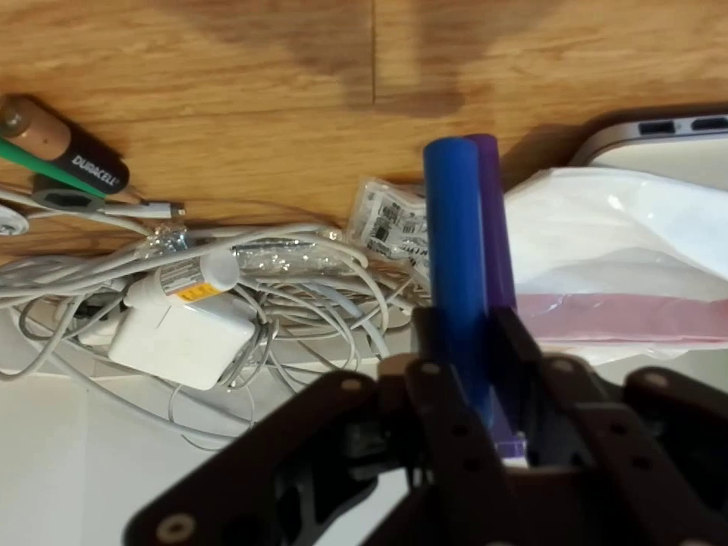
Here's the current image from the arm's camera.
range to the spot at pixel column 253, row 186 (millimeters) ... 244
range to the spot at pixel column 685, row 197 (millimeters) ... 233
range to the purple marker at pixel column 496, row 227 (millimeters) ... 199
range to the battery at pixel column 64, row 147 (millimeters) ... 181
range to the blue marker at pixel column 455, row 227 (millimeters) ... 172
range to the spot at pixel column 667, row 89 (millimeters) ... 190
